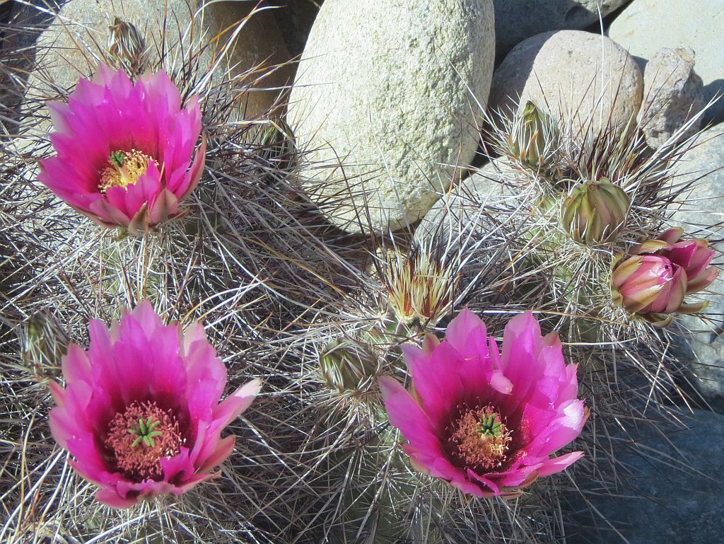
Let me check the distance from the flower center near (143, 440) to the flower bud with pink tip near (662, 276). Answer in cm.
approx 17.9 centimetres
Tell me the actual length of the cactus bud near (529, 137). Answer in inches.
1.0 inches.
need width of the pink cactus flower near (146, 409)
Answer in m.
Just about 0.060 metres.
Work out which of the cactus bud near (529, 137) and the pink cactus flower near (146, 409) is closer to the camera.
The pink cactus flower, it seems.
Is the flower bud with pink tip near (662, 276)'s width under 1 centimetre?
no
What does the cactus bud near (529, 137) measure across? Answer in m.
My estimate is 0.015 metres.
